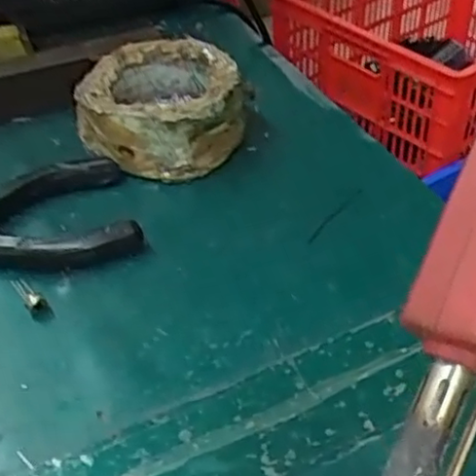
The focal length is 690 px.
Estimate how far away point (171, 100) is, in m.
0.35
